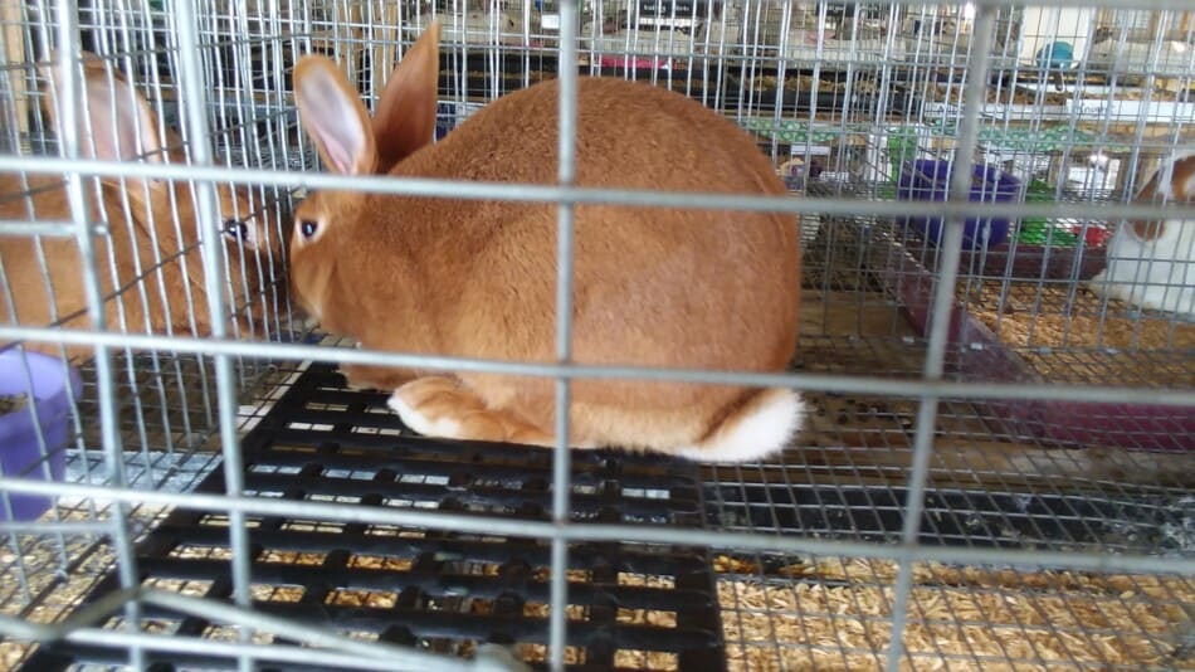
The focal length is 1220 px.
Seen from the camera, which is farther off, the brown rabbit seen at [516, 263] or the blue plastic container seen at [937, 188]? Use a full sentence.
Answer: Between the brown rabbit seen at [516, 263] and the blue plastic container seen at [937, 188], the more distant from the lens is the blue plastic container.
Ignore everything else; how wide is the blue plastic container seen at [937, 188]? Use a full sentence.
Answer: Side to side, the width of the blue plastic container seen at [937, 188] is about 13.2cm.
